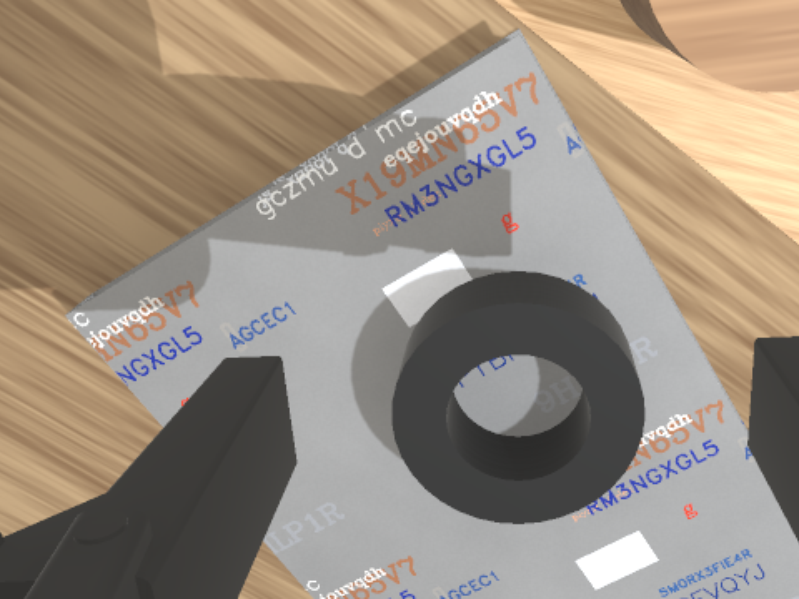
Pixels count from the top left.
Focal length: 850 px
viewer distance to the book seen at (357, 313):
0.20 m
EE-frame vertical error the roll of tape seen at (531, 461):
0.05 m down
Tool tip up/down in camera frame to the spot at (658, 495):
down
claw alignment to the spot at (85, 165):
0.10 m left / 0.02 m up
